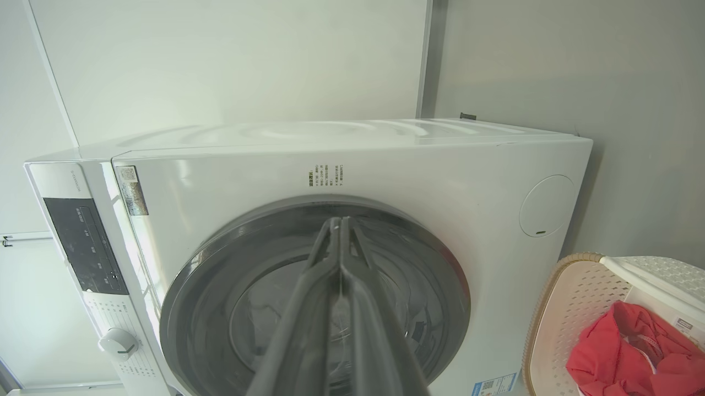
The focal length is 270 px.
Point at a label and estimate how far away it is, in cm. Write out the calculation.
Pixel: (326, 174)
Edge pixels: (308, 175), (343, 175)
Size in the image = 343 − 308 = 35 px
True size ≈ 5.0 cm
Depth = focal length × true size ÷ size in the image = 270 × 5.0 ÷ 35 = 38.6 cm
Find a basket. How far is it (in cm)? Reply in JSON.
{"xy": [645, 281], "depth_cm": 26.3}
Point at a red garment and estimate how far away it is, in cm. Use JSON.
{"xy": [608, 366], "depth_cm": 36.0}
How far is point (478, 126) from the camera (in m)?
0.60
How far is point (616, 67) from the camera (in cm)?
39.4
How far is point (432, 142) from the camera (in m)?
0.40
